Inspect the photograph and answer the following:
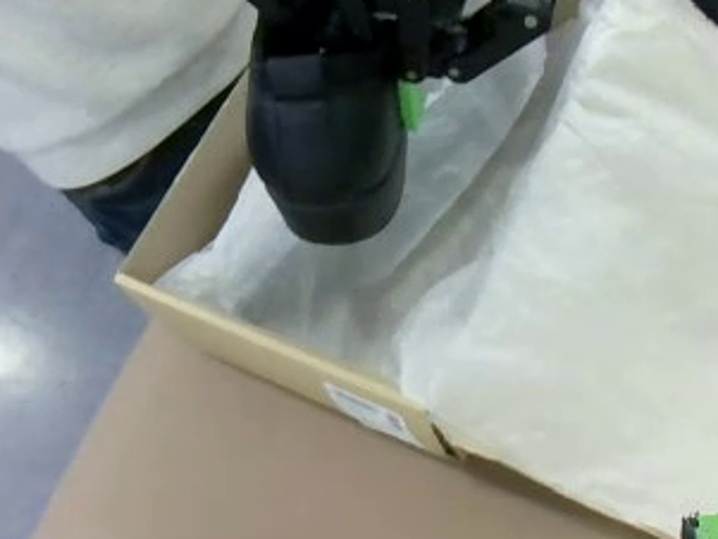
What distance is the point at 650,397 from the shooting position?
18.07 inches

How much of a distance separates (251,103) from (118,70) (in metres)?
0.427

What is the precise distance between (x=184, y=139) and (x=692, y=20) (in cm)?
49.9

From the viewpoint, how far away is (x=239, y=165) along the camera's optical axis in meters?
0.584

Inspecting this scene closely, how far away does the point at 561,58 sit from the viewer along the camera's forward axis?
0.564 metres

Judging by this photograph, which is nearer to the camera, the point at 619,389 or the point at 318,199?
the point at 318,199

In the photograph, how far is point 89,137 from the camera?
2.542 ft

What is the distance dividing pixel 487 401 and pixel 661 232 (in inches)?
5.88

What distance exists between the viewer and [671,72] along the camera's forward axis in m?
0.501

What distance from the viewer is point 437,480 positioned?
533 millimetres

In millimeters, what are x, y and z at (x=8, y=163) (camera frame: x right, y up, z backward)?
(-923, 278, -2142)

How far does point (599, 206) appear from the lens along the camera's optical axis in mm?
467

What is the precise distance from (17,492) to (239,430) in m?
1.365

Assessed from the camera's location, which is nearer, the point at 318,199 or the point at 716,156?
the point at 318,199

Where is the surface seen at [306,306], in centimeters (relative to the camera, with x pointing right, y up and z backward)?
(-3.3, -2.3, -53.8)

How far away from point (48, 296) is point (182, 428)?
1455 mm

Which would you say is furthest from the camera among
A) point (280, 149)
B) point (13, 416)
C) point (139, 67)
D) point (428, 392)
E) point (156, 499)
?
point (13, 416)

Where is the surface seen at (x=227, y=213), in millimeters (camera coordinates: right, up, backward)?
(-89, 38, -583)

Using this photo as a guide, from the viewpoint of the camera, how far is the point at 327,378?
463 millimetres

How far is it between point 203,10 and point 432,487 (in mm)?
480

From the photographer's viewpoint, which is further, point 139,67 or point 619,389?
point 139,67

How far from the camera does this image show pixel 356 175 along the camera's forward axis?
373 millimetres

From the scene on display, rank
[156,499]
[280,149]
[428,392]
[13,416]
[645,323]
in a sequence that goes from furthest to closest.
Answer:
[13,416] → [156,499] → [645,323] → [428,392] → [280,149]
